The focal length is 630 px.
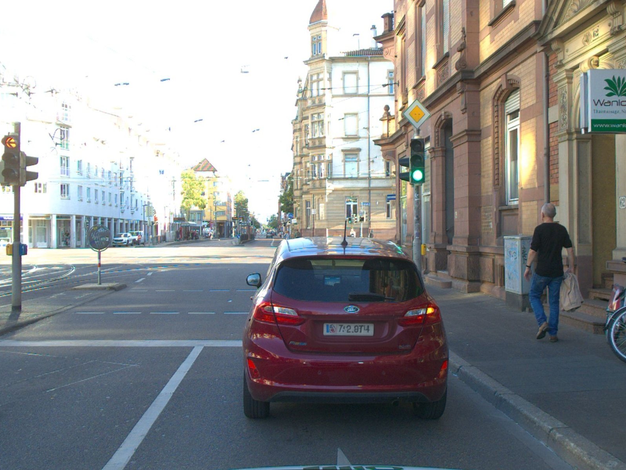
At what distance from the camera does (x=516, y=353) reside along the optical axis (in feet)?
25.2

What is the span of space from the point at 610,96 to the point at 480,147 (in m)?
6.98

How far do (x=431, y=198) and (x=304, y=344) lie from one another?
44.5ft

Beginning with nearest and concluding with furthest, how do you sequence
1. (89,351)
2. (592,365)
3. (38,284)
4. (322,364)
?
(322,364), (592,365), (89,351), (38,284)

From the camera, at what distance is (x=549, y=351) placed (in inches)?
301

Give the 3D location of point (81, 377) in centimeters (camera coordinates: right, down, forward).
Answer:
(-243, 143, 667)

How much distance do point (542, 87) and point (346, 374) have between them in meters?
8.25

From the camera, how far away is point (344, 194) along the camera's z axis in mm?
62628

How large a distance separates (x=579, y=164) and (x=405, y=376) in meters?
6.71

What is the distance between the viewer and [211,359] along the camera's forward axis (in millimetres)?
7654

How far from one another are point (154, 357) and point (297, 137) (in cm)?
7113

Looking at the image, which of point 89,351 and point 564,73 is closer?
point 89,351

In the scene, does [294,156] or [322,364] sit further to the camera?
[294,156]

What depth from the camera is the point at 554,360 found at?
23.6 feet

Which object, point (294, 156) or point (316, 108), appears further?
point (294, 156)

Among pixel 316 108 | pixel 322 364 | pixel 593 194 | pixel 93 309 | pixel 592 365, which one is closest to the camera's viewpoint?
pixel 322 364

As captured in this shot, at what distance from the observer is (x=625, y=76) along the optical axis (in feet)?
24.3

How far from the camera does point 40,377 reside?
661 centimetres

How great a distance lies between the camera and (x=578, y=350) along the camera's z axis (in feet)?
24.9

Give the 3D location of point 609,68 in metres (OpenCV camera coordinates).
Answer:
(4.24, -2.26, 8.96)

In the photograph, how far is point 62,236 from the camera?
7328cm

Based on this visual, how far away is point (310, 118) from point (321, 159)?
13.7 ft

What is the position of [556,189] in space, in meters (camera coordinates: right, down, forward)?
(4.12, -0.74, 10.64)
